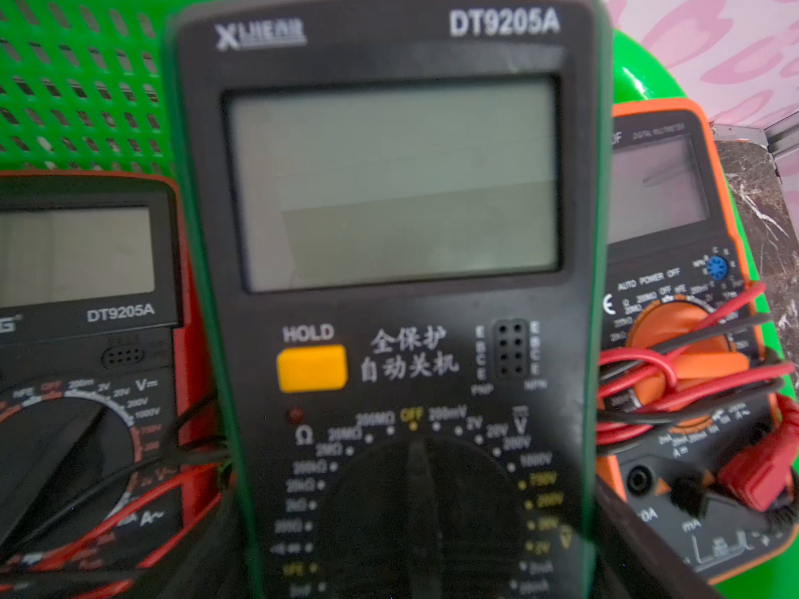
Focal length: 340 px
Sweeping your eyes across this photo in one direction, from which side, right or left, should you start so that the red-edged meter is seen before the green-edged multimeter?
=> Left.
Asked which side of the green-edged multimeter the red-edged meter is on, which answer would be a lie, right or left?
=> Right.
